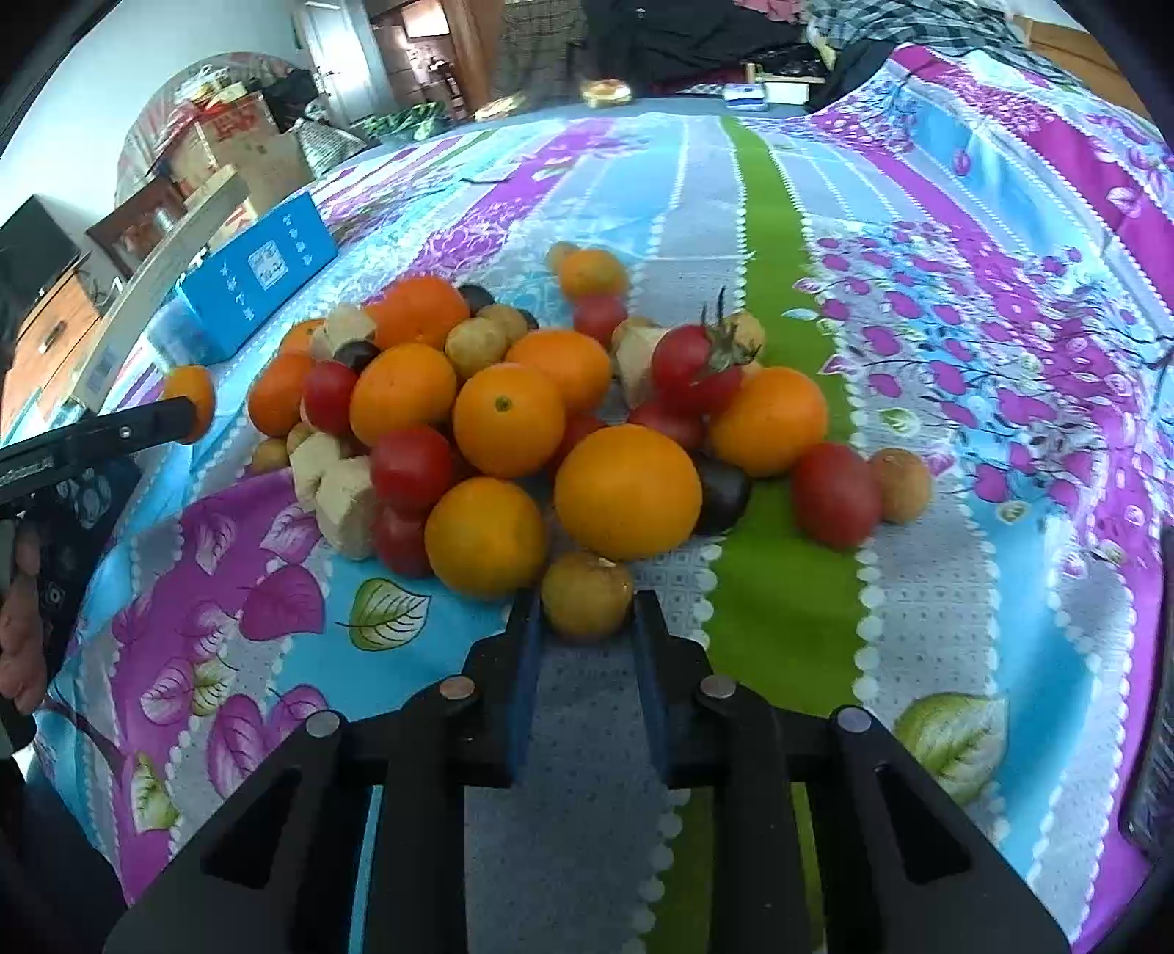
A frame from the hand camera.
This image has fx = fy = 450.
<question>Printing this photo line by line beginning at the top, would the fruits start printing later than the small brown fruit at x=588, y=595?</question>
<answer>no</answer>
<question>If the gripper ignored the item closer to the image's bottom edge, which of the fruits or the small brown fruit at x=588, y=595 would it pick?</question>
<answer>the fruits</answer>
